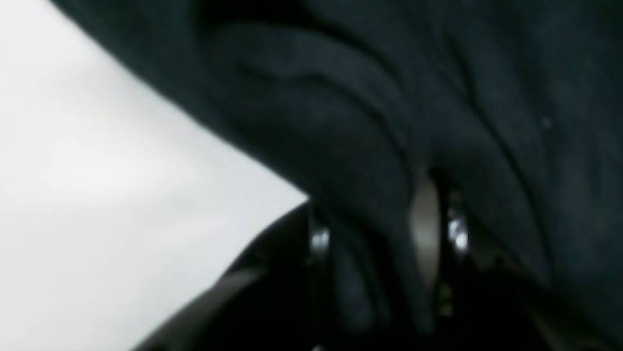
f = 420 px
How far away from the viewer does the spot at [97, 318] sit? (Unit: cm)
approx. 17.7 cm
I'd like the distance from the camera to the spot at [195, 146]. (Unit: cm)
approx. 14.8 cm
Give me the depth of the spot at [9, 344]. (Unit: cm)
approx. 19.1 cm
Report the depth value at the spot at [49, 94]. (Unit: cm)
approx. 15.3 cm
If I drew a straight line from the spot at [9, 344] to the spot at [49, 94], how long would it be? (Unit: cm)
approx. 11.1 cm
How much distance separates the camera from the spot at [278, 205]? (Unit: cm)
approx. 14.5 cm
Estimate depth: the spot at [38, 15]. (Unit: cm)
approx. 14.6 cm
